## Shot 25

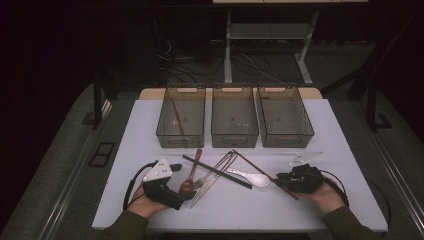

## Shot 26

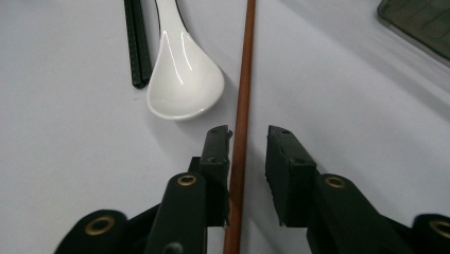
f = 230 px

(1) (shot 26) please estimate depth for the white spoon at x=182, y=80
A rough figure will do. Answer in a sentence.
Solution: The camera is separated from the white spoon at x=182, y=80 by 5 inches.
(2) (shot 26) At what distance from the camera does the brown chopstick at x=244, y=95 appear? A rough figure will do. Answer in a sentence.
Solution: Measured from the camera, the brown chopstick at x=244, y=95 is 5 inches away.
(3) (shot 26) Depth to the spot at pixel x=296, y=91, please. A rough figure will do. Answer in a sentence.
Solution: The spot at pixel x=296, y=91 lies at roughly 5 inches from the camera.
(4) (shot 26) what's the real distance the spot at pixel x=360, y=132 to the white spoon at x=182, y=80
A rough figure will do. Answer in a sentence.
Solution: The vector from the spot at pixel x=360, y=132 to the white spoon at x=182, y=80 has a length of 4 inches.
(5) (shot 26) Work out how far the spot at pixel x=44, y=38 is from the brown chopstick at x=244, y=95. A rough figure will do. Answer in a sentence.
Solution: Measured point to point, the spot at pixel x=44, y=38 and the brown chopstick at x=244, y=95 are 6 inches apart.
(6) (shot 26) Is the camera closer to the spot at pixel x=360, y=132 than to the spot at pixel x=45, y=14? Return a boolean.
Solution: true
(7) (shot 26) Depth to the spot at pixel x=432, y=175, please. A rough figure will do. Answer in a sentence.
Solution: The distance between the camera and the spot at pixel x=432, y=175 comes out to 4 inches.
